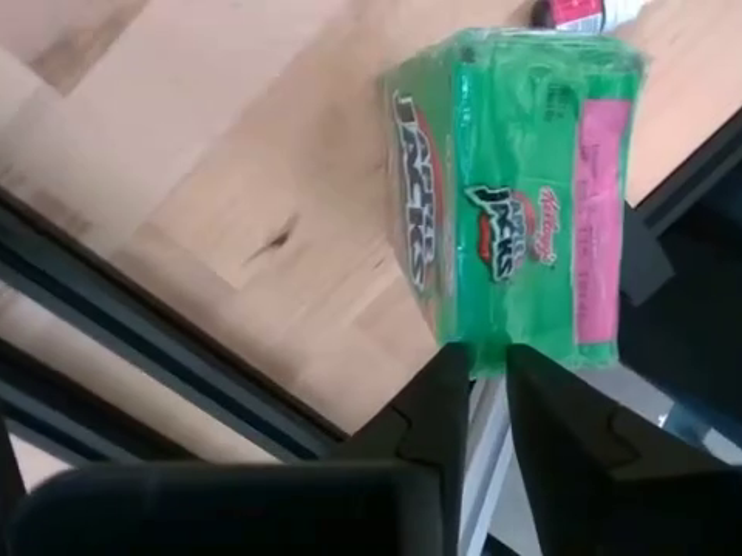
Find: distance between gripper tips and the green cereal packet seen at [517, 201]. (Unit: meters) Approx. 0.037 meters.
